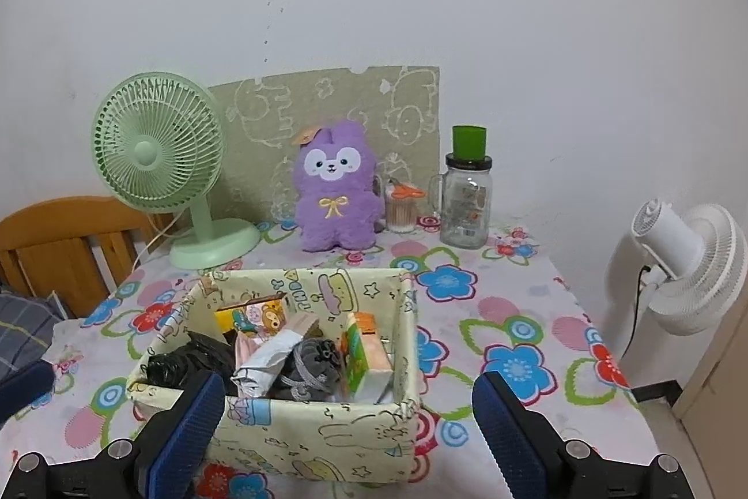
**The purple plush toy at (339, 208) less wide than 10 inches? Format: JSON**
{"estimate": true}

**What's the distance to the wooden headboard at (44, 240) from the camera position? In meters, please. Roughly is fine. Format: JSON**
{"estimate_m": 0.73}

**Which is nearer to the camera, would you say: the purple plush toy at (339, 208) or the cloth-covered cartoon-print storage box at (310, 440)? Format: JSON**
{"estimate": "cloth-covered cartoon-print storage box"}

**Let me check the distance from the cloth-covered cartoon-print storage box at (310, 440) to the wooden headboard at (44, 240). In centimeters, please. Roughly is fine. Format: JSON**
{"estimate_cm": 101}

